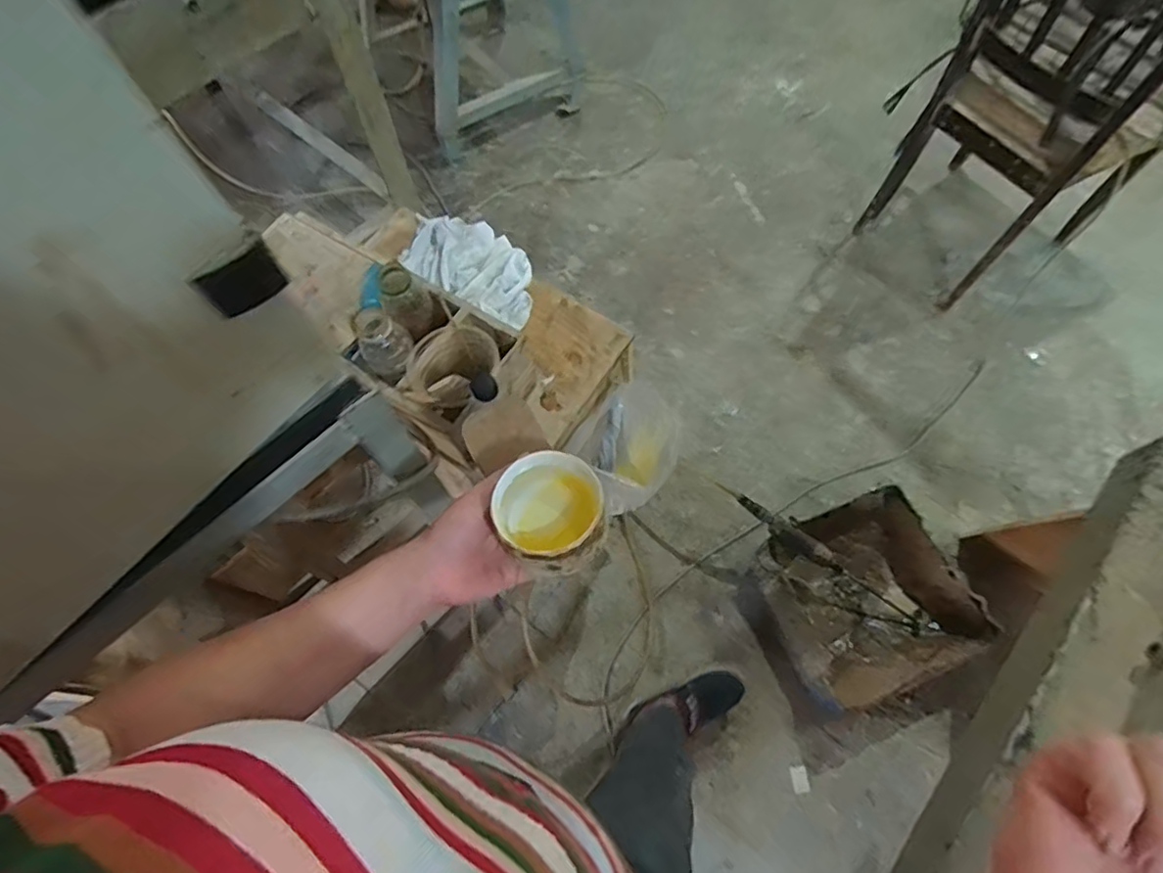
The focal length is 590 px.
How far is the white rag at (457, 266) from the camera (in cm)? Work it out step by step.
Opposite edges: (412, 239), (532, 306)
Actual span ≈ 22.6 cm
Span in pixels = √((532 - 412)² + (306 - 239)²) = 137 px
Depth = focal length · actual span / span in pixels = 590 · 22.6 / 137 = 97.3 cm
